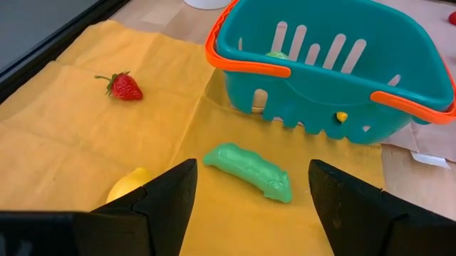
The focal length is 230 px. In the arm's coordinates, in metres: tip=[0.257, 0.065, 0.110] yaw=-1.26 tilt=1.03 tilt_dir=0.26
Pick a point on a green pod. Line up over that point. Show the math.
Green pod: at (248, 171)
Spot straight below the gripper: (231, 233)
Gap right in the picture ≈ 0.014 m
Gap up in the picture ≈ 0.050 m
Picture right, in the arm's axes = (cos(yaw), sin(yaw)) = (cos(-1.26), sin(-1.26)) = (0.306, -0.952)
Picture up, in the arm's axes = (-sin(yaw), cos(yaw)) = (0.952, 0.306)
Move = gap right × picture right + gap up × picture up = 0.014 × (0.306, -0.952) + 0.050 × (0.952, 0.306) = (0.052, 0.002) m
Goal = tip + move = (0.257, 0.065) + (0.052, 0.002) = (0.309, 0.067) m
Length of the move = √(0.052² + 0.002²) = 0.052 m
Lined up before moving (within 0.02 m)? 0.052 ≥ 0.02, so no
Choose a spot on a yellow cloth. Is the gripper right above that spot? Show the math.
Yellow cloth: at (65, 135)
Spot straight below the gripper: (231, 233)
Gap right in the picture ≈ -0.177 m
Gap up in the picture ≈ 0.093 m
Picture right, in the arm's axes = (cos(yaw), sin(yaw)) = (cos(-1.26), sin(-1.26)) = (0.306, -0.952)
Picture up, in the arm's axes = (-sin(yaw), cos(yaw)) = (0.952, 0.306)
Move = gap right × picture right + gap up × picture up = -0.177 × (0.306, -0.952) + 0.093 × (0.952, 0.306) = (0.034, 0.197) m
Goal = tip + move = (0.257, 0.065) + (0.034, 0.197) = (0.291, 0.262) m
Length of the move = √(0.034² + 0.197²) = 0.200 m
Lined up (within 0.02 m)? 0.200 ≥ 0.02, so no
